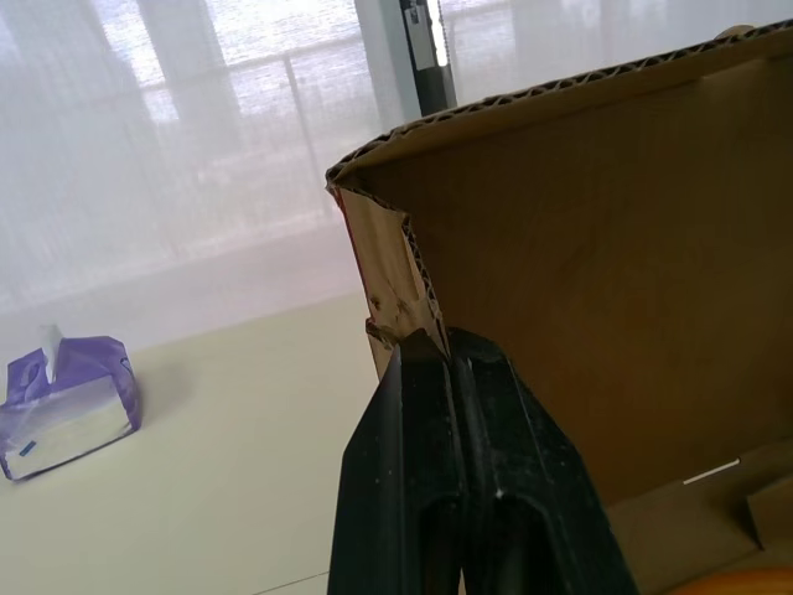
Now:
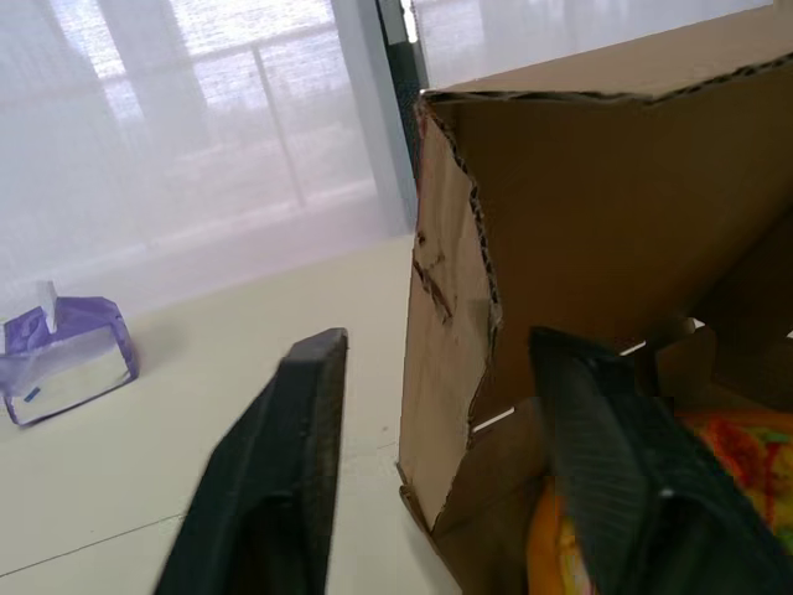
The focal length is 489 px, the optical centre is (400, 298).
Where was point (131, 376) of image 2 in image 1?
[133, 427]
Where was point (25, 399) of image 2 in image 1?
[20, 453]
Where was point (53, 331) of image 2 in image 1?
[52, 381]
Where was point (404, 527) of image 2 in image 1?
out of view
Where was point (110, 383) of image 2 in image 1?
[110, 435]
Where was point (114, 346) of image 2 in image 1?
[115, 396]
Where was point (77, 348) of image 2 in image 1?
[76, 399]
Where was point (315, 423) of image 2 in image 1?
on the gripper
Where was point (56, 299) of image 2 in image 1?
[60, 341]
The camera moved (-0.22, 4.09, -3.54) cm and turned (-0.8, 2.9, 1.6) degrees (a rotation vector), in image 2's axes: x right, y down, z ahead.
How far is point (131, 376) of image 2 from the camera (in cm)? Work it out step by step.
In image 1: (133, 427)
Lens distortion: small
Corrected for the turn = (133, 427) rotated by (0.8, -2.9, -1.6) degrees = (105, 431)
Parallax in y = 431 − 376 = 55 px
Pixels from centre = 431 − 298 = 133 px
Depth = (focal length × move down − pixels from centre × move ahead) / parallax = (489 × 4.09 − 133 × (-3.54)) / 55 = (2000.01 − (-470.82)) / 55 = 2470.83 / 55 = 44.9 cm
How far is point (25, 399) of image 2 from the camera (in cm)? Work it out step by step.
In image 1: (20, 453)
Lens distortion: too large to triangulate
Estimated depth ≈ 39.6 cm
